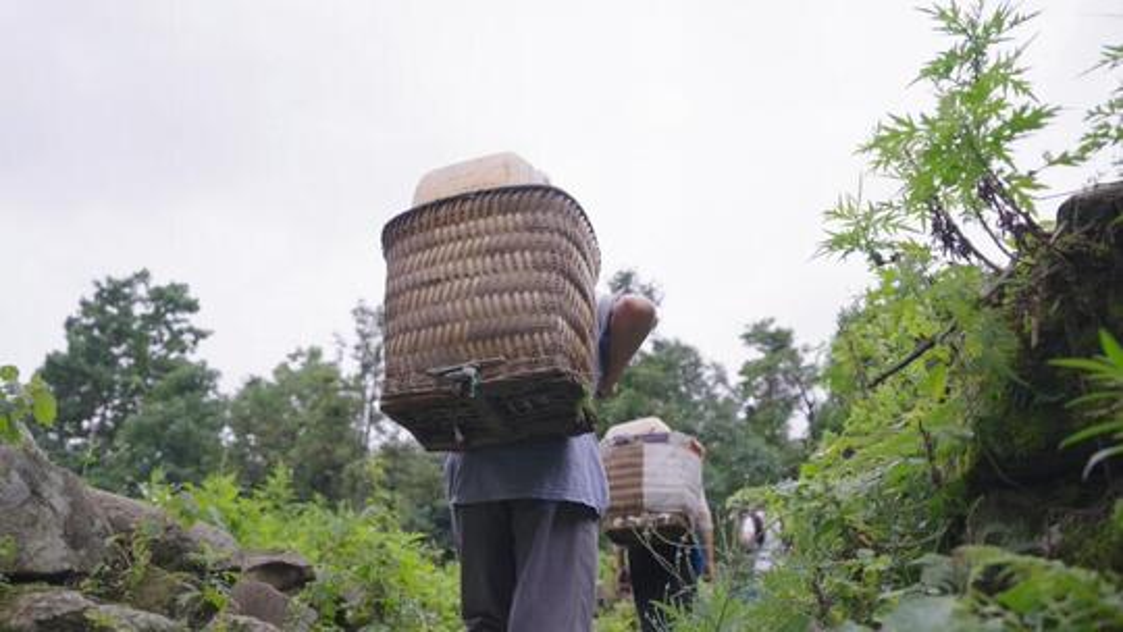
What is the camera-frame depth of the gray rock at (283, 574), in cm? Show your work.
Opposite edges: (245, 554), (310, 582)
True span across the line of sight ≈ 35.7 cm
Span in pixels = sqrt((310 - 245)^2 + (582 - 554)^2) = 71 px
Focal length ≈ 900 px
Depth = focal length * true span / span in pixels = 900 * 35.7 / 71 = 452.5 cm
